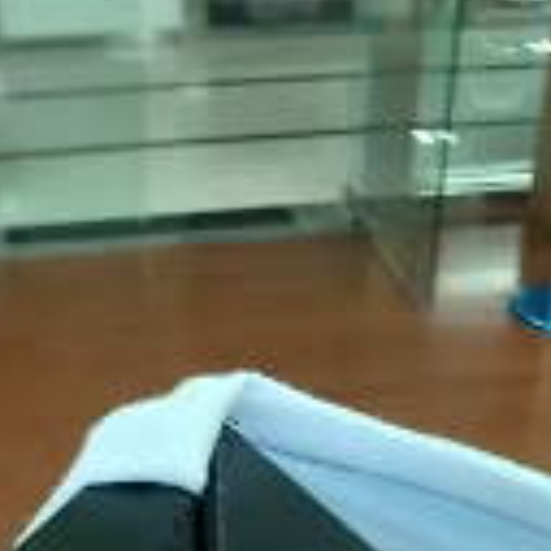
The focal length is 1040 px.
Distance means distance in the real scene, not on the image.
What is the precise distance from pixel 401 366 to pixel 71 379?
409 mm

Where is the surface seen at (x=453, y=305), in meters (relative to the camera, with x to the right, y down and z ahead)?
(0.243, 0.042, 1.443)

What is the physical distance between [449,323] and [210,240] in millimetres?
401

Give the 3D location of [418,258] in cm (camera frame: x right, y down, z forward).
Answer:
(20.4, -2.5, 150.5)

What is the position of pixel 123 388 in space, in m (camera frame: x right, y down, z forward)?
(-0.184, 0.137, 1.257)

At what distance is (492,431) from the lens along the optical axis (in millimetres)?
1198

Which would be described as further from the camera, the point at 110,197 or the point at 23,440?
the point at 110,197

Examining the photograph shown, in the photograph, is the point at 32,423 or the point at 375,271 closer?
the point at 32,423

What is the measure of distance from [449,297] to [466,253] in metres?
0.139

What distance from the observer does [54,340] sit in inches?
53.04

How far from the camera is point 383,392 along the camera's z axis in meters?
1.261

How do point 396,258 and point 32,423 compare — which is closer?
point 32,423

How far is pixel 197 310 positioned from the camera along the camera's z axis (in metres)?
1.420

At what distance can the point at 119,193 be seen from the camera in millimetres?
1541

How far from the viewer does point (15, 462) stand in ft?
3.706

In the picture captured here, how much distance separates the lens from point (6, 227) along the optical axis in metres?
1.521

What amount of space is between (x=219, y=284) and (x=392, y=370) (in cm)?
30.7

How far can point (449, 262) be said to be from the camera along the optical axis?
155.4cm

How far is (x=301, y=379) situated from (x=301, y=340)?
9.1 centimetres

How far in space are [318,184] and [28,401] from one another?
0.599m

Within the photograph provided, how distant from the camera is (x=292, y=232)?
1.627 metres
